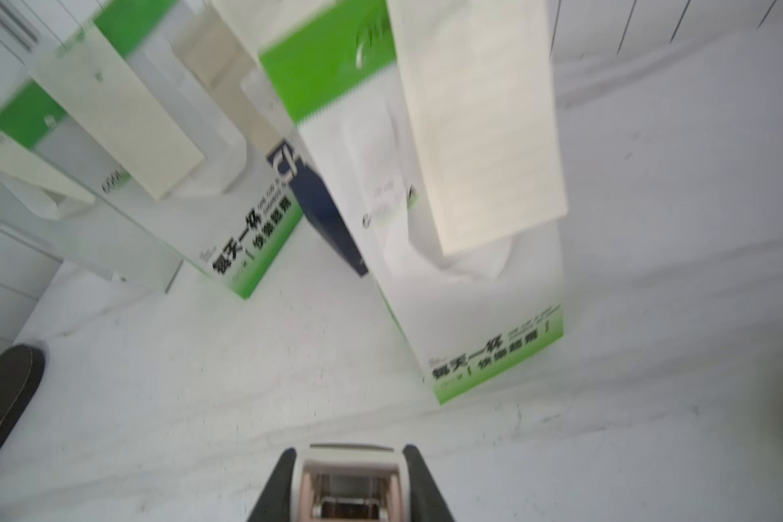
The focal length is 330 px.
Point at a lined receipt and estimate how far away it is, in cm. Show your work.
Pixel: (470, 36)
Opposite edges: (411, 123), (553, 97)
Size in the image = √((553 − 411)² + (123 − 97)²) = 144 px
Physical size ≈ 7.0 cm
Depth = focal length × physical size ÷ size in the image = 330 × 7.0 ÷ 144 = 16.0 cm
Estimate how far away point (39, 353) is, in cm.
53.3
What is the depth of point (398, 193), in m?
0.18
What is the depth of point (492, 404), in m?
0.29
